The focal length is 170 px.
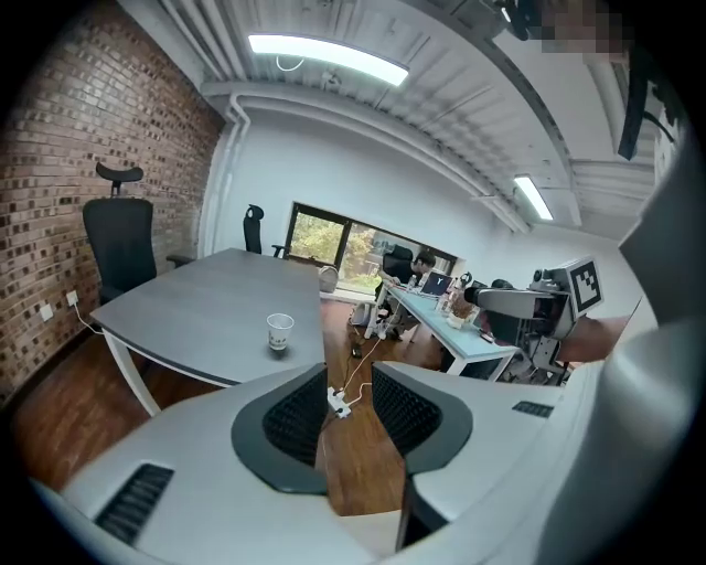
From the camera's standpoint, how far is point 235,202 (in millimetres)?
1793

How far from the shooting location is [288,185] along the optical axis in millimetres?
1913

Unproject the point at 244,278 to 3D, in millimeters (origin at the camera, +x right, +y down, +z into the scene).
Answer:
(-537, -11, 762)

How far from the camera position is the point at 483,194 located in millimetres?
2052

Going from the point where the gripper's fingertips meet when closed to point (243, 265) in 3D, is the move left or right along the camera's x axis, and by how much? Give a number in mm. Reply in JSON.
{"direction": "left", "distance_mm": 665}

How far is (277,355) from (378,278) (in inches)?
100.26

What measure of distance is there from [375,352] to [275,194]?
225.3 centimetres

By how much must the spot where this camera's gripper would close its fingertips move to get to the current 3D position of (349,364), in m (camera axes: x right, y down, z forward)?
(-0.018, 0.694, 1.276)

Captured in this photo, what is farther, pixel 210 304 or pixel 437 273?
pixel 437 273

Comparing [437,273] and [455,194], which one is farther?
[455,194]

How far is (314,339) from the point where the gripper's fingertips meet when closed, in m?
0.460

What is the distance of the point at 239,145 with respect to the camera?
4.640 ft

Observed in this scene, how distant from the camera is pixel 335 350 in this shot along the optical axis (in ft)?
4.942

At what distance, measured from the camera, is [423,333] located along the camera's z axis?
2.297 m

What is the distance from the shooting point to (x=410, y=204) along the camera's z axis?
7.834 feet

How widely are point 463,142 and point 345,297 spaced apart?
2.868m

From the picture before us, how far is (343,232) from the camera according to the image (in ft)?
8.038

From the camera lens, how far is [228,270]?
780 millimetres

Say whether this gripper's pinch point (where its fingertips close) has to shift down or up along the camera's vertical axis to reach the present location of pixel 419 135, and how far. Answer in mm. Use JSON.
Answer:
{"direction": "up", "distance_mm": 1697}

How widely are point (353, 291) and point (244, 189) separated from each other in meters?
2.216

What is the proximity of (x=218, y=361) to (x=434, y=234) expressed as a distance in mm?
3112

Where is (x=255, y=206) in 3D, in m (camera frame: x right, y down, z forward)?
(-0.956, -0.747, 1.466)

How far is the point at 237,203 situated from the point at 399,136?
210.6 centimetres

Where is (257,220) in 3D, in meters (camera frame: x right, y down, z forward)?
(-0.992, -0.652, 1.593)

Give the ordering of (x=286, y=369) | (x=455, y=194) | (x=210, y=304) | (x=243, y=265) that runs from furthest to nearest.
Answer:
1. (x=455, y=194)
2. (x=243, y=265)
3. (x=210, y=304)
4. (x=286, y=369)

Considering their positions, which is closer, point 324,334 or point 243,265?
point 243,265

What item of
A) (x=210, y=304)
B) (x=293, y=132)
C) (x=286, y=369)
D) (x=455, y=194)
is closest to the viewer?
(x=286, y=369)
